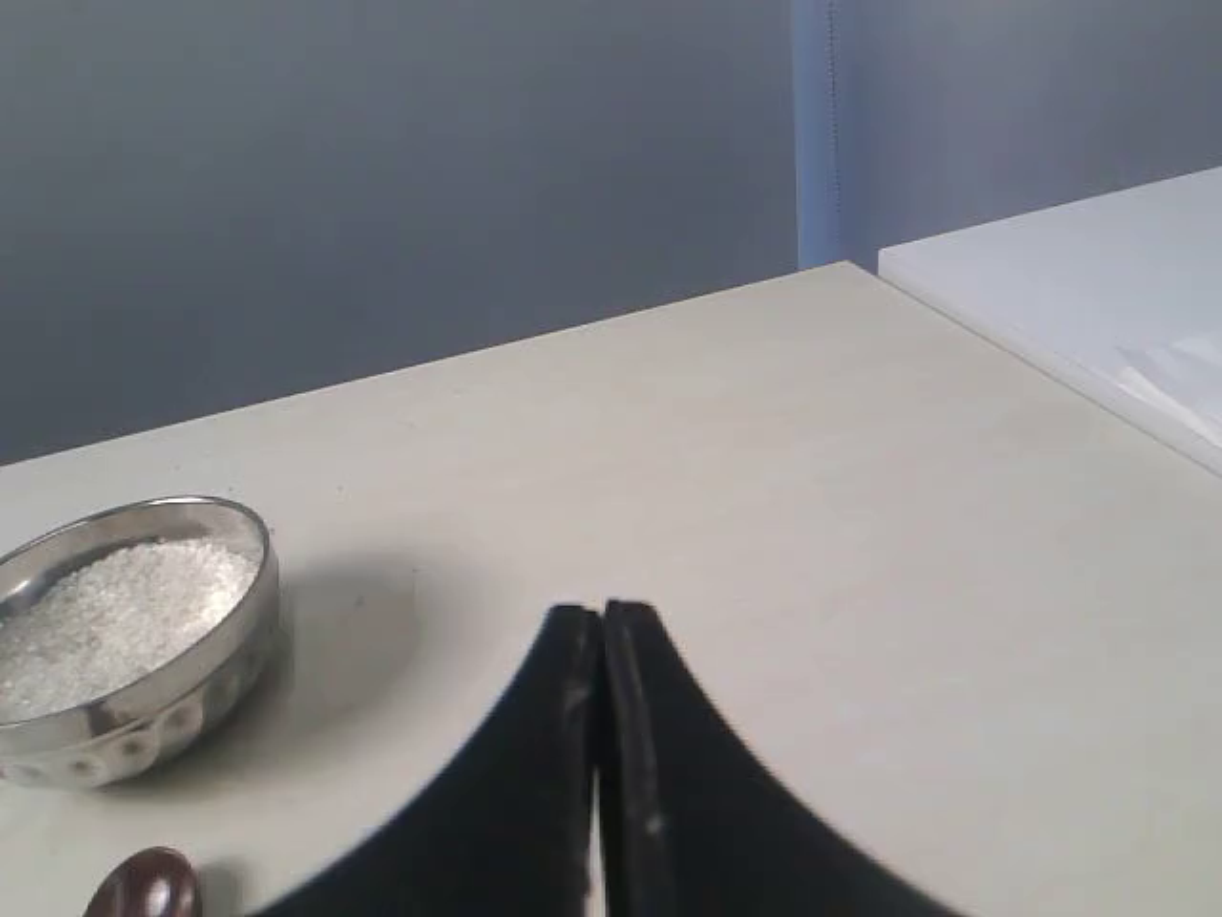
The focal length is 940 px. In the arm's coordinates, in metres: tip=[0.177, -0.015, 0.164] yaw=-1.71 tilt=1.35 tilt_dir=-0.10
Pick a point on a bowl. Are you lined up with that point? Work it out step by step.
Bowl: pixel (134, 640)
Going straight down, the gripper lands: below the image
Gap right in the image ≈ -0.224 m
Gap up in the image ≈ 0.200 m
Image right, in the arm's axes = (cos(yaw), sin(yaw)) = (cos(-1.71), sin(-1.71)) = (-0.139, -0.990)
Image up, in the arm's axes = (-sin(yaw), cos(yaw)) = (0.990, -0.139)
Move = gap right × image right + gap up × image up = -0.224 × (-0.139, -0.990) + 0.200 × (0.990, -0.139) = (0.229, 0.194) m
New position = tip + move = (0.177, -0.015) + (0.229, 0.194) = (0.406, 0.179) m
Distance to move = √(0.229² + 0.194²) = 0.300 m
Lined up (within 0.02 m)? 0.300 ≥ 0.02, so no
